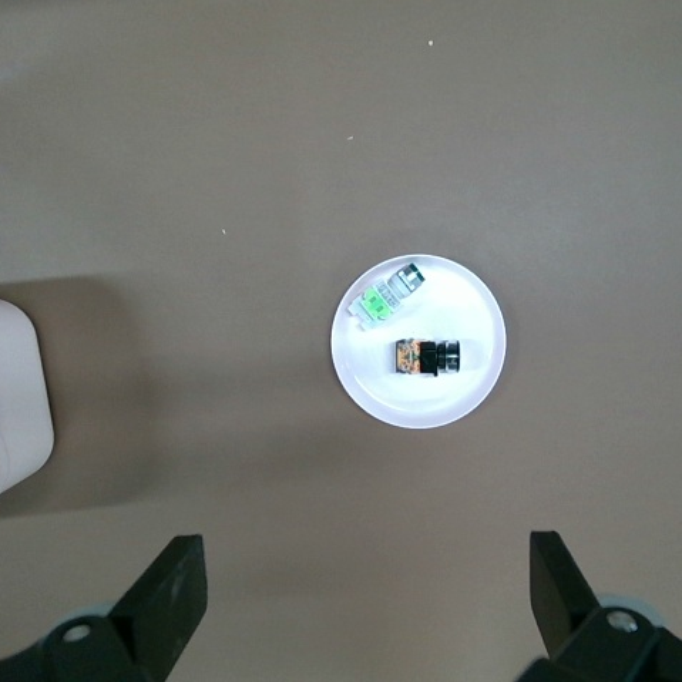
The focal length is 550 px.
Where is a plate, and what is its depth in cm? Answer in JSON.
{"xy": [452, 308], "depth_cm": 59.5}
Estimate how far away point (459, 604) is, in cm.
62.6
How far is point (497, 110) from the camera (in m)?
0.577
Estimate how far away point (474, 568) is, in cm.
62.2
